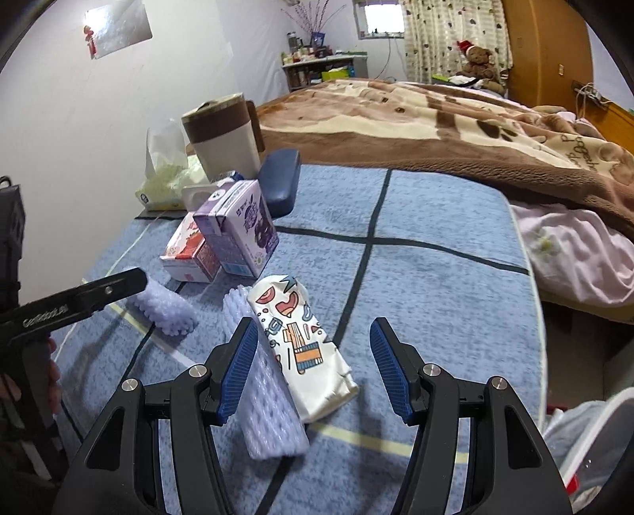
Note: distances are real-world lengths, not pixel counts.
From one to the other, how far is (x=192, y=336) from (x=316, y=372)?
0.116 metres

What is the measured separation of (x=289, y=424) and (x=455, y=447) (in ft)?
0.266

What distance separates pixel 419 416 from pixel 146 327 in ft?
0.756

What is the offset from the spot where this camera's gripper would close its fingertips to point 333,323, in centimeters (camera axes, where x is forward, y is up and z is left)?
(3.5, -0.5, -1.5)

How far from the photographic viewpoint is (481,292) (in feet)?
0.496

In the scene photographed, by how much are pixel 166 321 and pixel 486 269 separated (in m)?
0.259

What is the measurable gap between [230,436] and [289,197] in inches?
8.98

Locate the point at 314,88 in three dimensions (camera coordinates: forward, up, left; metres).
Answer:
(1.079, 0.941, -0.019)

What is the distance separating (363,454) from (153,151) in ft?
1.347

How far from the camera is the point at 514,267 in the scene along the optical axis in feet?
0.516

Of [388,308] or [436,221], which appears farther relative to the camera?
[436,221]

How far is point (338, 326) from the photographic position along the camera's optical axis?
162 mm

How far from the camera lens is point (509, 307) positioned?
5.37 inches

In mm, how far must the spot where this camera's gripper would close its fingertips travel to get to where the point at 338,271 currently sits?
74

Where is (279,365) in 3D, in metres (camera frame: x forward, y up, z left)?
(0.114, -0.052, 0.015)

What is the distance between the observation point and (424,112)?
1.975ft

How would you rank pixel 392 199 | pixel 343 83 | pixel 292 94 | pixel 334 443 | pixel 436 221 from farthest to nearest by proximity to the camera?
pixel 343 83 → pixel 292 94 → pixel 392 199 → pixel 436 221 → pixel 334 443

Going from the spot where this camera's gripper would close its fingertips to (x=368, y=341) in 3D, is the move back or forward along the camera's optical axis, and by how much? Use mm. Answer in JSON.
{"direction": "forward", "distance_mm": 20}

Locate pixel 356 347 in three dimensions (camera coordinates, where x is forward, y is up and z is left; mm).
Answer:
(149, -54, -30)

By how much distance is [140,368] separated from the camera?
159mm

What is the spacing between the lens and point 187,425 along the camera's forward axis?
50 mm

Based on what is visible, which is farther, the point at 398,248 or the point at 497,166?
the point at 497,166

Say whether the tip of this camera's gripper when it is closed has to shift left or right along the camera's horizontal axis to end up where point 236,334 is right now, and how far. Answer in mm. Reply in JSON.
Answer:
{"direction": "left", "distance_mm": 33}

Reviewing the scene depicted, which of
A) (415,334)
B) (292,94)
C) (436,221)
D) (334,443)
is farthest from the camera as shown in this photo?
(292,94)

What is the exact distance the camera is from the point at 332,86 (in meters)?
1.098

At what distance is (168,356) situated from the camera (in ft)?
0.540

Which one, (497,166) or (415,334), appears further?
(497,166)
